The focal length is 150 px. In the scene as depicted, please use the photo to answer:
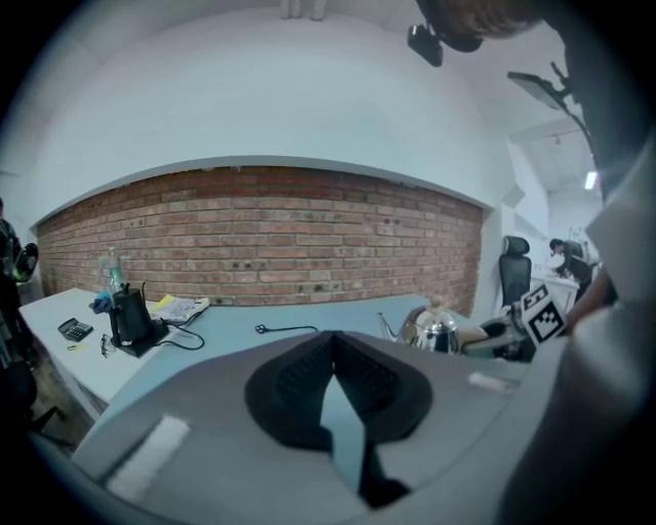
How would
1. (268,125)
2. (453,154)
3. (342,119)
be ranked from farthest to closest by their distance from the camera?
1. (453,154)
2. (342,119)
3. (268,125)

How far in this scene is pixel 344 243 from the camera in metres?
0.761

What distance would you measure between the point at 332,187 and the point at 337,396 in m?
0.783

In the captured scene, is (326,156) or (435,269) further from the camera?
(435,269)

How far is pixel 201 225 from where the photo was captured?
58.7 cm

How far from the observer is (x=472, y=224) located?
100.1cm

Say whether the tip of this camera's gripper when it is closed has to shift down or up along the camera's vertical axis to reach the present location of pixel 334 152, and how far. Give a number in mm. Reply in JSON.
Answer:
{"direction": "up", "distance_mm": 491}

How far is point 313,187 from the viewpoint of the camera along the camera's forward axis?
2.252 feet

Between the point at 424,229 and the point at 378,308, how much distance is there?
1.894ft

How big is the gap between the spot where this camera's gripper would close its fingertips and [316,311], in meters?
0.608

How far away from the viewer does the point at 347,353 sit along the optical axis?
3.64 inches

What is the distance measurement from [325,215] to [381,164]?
1.145ft

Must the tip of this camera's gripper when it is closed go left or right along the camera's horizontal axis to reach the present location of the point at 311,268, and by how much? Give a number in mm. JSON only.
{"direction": "left", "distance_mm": 97}

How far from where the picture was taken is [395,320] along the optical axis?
0.601 metres

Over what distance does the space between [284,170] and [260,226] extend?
279 mm

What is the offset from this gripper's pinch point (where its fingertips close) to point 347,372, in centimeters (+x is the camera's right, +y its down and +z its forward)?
(0.5, 2.4, -1.8)

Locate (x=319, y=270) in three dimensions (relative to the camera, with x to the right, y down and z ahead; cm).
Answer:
(-5.0, 4.8, 74.8)

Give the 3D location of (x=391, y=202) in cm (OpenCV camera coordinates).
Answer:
(33.8, -31.9, 79.3)

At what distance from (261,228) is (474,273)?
1665mm

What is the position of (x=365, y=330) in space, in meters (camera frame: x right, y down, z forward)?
(0.132, 0.260, 0.535)

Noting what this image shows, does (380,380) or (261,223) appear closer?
(380,380)

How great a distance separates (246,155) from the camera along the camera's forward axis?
0.478 metres

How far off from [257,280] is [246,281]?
5.5 centimetres

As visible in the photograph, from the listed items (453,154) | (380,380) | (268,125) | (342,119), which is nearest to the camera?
(380,380)

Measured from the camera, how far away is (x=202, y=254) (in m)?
0.605

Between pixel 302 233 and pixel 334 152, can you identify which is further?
pixel 302 233

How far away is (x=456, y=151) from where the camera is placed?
70.9 cm
